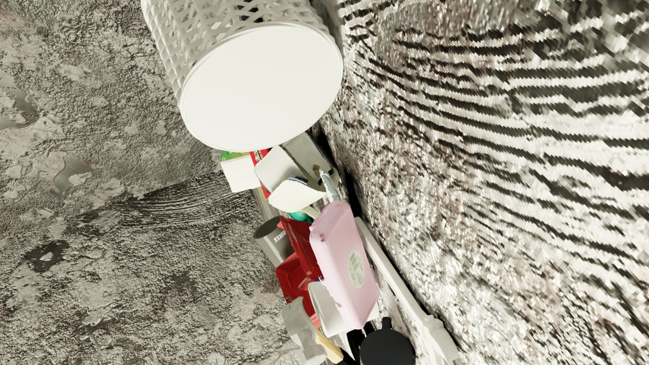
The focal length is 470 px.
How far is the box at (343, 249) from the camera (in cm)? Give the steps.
Edges: (320, 170), (369, 316)
Physical span: about 21.6 cm
Span in pixels = sqrt((369 - 320)^2 + (316 - 170)^2) = 154 px
Distance from the camera = focal length * physical span / span in pixels = 470 * 21.6 / 154 = 65.9 cm
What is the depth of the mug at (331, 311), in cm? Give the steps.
Edges: (313, 309), (379, 309)
Physical span: about 10.9 cm
Span in pixels = 379 - 313 = 66 px
Distance from the camera = focal length * physical span / span in pixels = 470 * 10.9 / 66 = 77.6 cm
